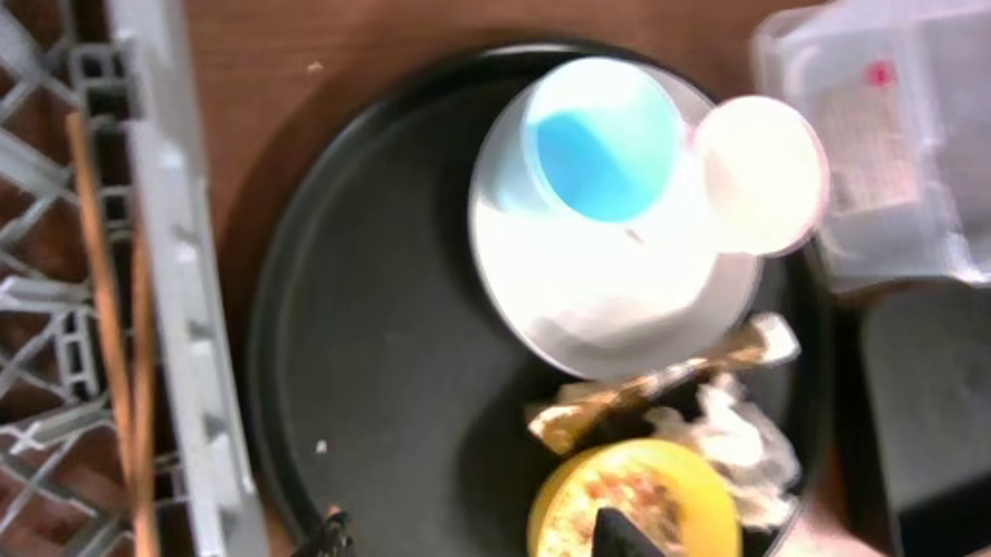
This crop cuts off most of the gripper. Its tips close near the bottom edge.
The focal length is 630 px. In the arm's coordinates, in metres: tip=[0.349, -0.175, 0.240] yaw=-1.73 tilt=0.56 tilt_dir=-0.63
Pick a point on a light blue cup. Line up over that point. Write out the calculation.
Light blue cup: at (586, 131)
Where the gripper would land: (347, 403)
Gap right in the image ~ 0.119 m
Gap up in the image ~ 0.148 m
Image right, in the arm's axes = (cos(yaw), sin(yaw)) = (cos(-1.73), sin(-1.73)) = (-0.159, -0.987)
Image up, in the arm's axes = (-sin(yaw), cos(yaw)) = (0.987, -0.159)
Move = gap right * image right + gap up * image up = 0.119 * (-0.159, -0.987) + 0.148 * (0.987, -0.159) = (0.127, -0.141) m
Goal = tip + move = (0.349, -0.175) + (0.127, -0.141) = (0.476, -0.316) m
Distance to move = sqrt(0.127**2 + (-0.141)**2) = 0.190 m
Already lined up (within 0.02 m)? 0.190 >= 0.02, so no
